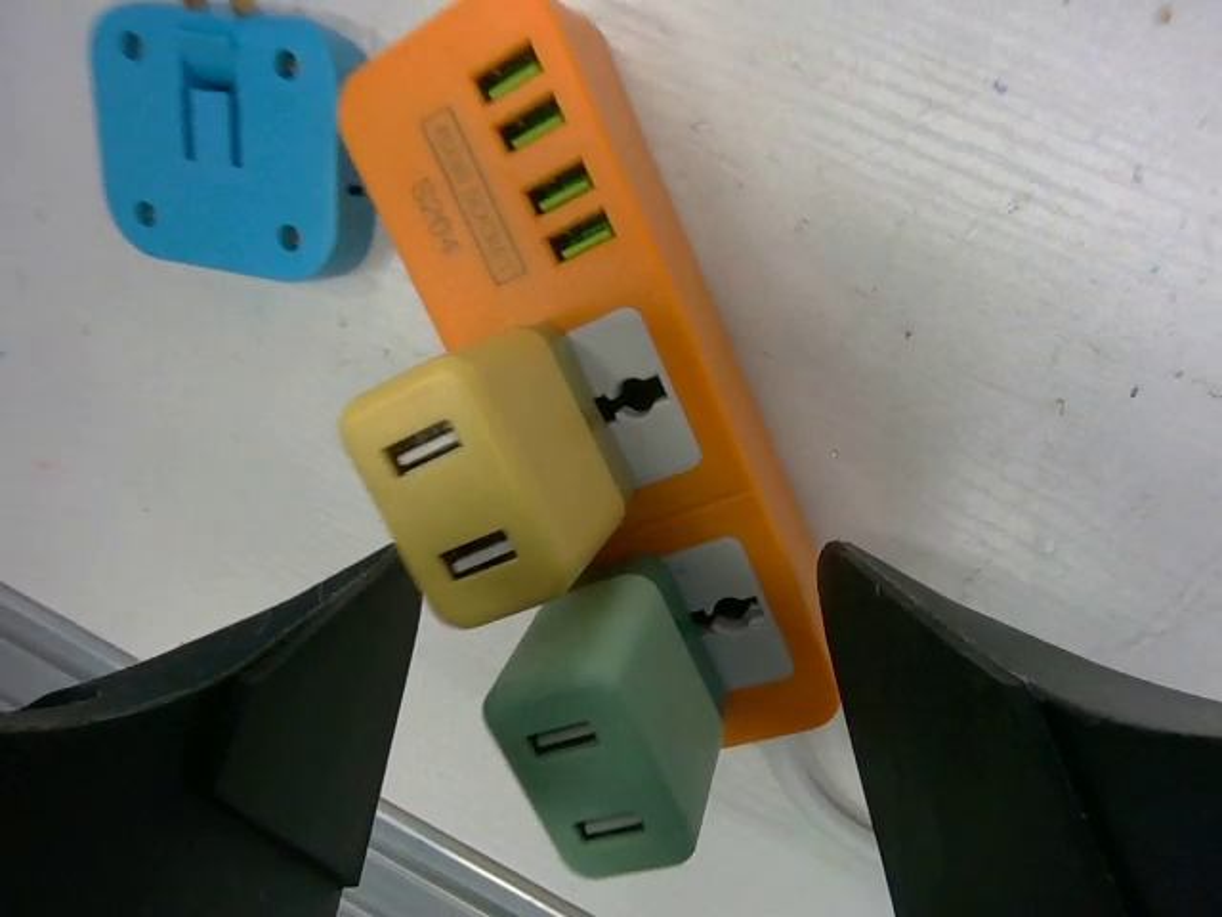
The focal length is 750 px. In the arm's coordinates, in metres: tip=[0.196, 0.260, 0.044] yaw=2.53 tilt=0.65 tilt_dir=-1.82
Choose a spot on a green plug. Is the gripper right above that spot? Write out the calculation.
Green plug: at (600, 707)
Where the gripper would land: (619, 560)
Error right in the image: about 0.007 m (as if seen from straight overhead; perspective puts the point's pixel left of the landing spot)
Error up in the image: about -0.010 m
Image right, in the arm's axes = (cos(yaw), sin(yaw)) = (cos(2.53), sin(2.53)) = (-0.819, 0.574)
Image up, in the arm's axes = (-sin(yaw), cos(yaw)) = (-0.574, -0.819)
Move = error right * image right + error up * image up = 0.007 * (-0.819, 0.574) + (-0.010) * (-0.574, -0.819) = (0.000, 0.012) m
Target = tip + move = (0.196, 0.260) + (0.000, 0.012) = (0.196, 0.272) m
Length of the move = sqrt(0.000^2 + 0.012^2) = 0.012 m
Lined up (within 0.02 m)? 0.012 < 0.02, so yes
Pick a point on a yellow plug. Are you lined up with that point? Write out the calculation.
Yellow plug: at (493, 482)
Where the gripper would land: (619, 560)
Error right in the image: about -0.008 m
Error up in the image: about 0.027 m
Image right, in the arm's axes = (cos(yaw), sin(yaw)) = (cos(2.53), sin(2.53)) = (-0.819, 0.574)
Image up, in the arm's axes = (-sin(yaw), cos(yaw)) = (-0.574, -0.819)
Move = error right * image right + error up * image up = -0.008 * (-0.819, 0.574) + 0.027 * (-0.574, -0.819) = (-0.009, -0.027) m
Target = tip + move = (0.196, 0.260) + (-0.009, -0.027) = (0.187, 0.233) m
Length of the move = sqrt((-0.009)^2 + (-0.027)^2) = 0.028 m
Lined up (within 0.02 m)? 0.028 >= 0.02, so no
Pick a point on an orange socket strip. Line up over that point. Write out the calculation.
Orange socket strip: at (455, 148)
Where the gripper would land: (619, 560)
Error right in the image: about -0.033 m
Error up in the image: about 0.078 m
Image right, in the arm's axes = (cos(yaw), sin(yaw)) = (cos(2.53), sin(2.53)) = (-0.819, 0.574)
Image up, in the arm's axes = (-sin(yaw), cos(yaw)) = (-0.574, -0.819)
Move = error right * image right + error up * image up = -0.033 * (-0.819, 0.574) + 0.078 * (-0.574, -0.819) = (-0.018, -0.083) m
Target = tip + move = (0.196, 0.260) + (-0.018, -0.083) = (0.178, 0.177) m
Length of the move = sqrt((-0.018)^2 + (-0.083)^2) = 0.085 m
Already lined up (within 0.02 m)? 0.085 >= 0.02, so no
